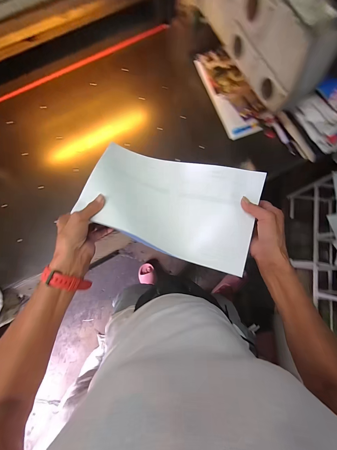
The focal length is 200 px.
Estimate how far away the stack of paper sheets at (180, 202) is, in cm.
41.8
